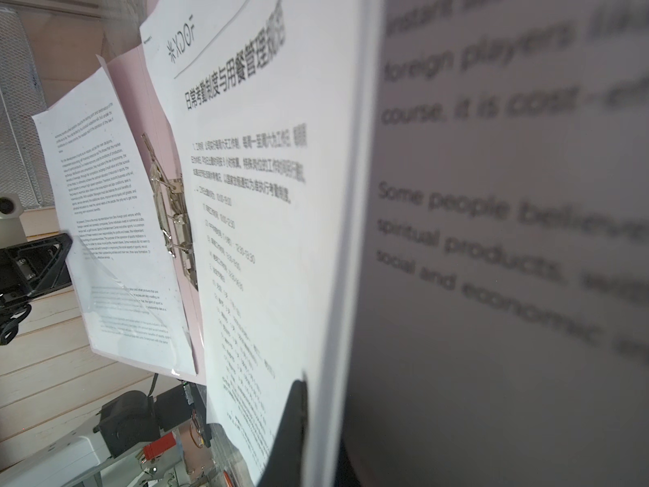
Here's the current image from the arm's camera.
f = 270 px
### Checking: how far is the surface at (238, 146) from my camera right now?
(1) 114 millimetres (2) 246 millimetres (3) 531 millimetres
(1) 114 millimetres

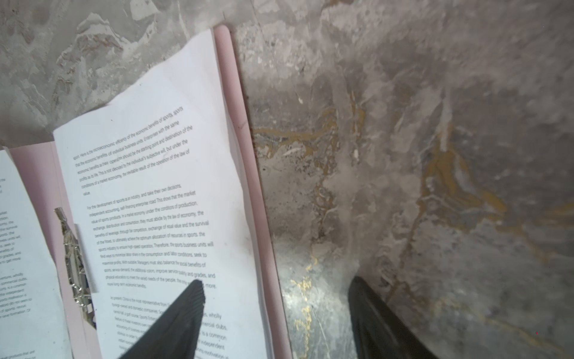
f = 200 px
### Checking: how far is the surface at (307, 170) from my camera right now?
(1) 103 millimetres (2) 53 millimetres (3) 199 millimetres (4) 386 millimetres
(1) 103 millimetres

